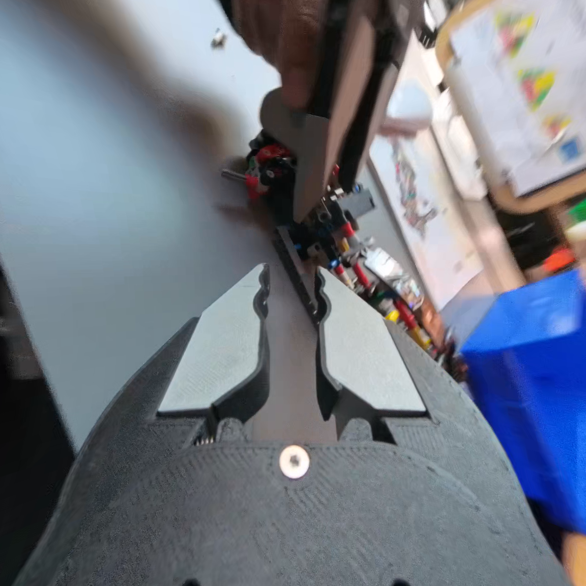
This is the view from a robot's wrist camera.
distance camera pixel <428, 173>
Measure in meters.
0.389
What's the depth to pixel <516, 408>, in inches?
10.2
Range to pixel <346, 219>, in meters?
0.157
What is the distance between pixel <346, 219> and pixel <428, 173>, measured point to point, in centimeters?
32.6
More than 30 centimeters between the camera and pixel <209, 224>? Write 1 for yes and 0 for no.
0
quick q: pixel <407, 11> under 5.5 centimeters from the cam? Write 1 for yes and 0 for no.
0
